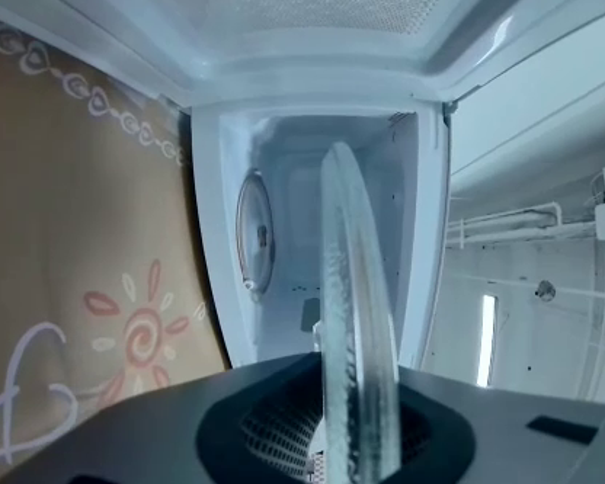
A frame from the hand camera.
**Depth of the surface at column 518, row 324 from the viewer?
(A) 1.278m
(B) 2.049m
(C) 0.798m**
(B)

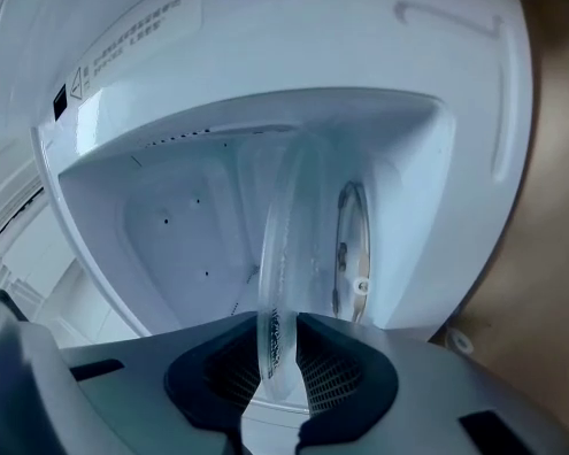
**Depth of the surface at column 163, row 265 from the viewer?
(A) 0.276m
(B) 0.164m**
(B)

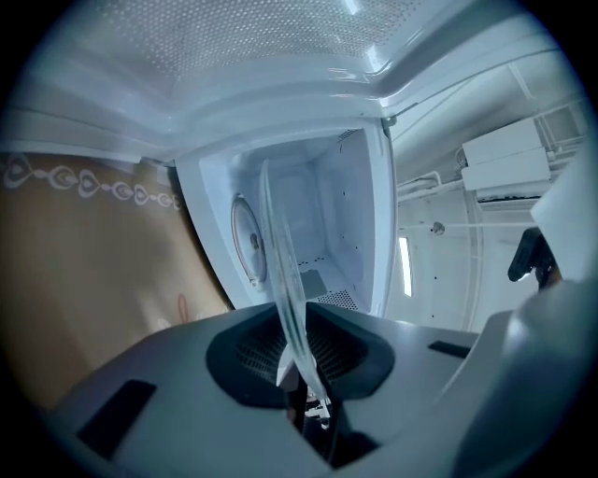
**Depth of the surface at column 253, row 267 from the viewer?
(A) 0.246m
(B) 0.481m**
(A)

